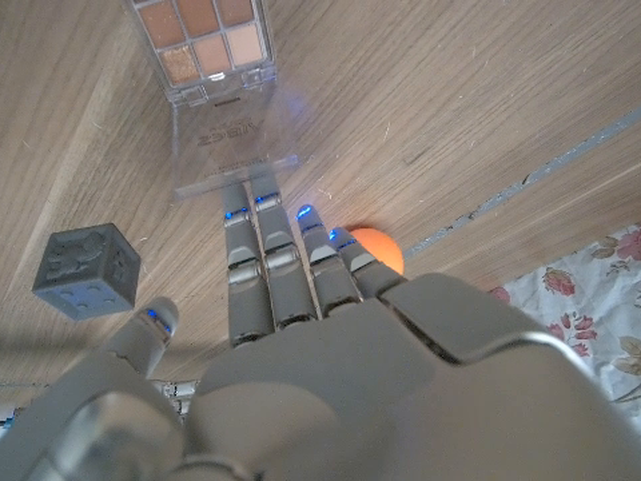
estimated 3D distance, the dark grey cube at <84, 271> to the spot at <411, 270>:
39.1 centimetres
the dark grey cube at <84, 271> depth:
21.7 centimetres
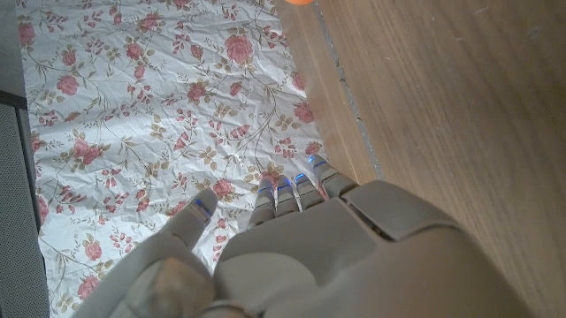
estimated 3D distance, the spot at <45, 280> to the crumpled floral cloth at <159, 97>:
54.1 centimetres
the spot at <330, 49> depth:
30.7 centimetres
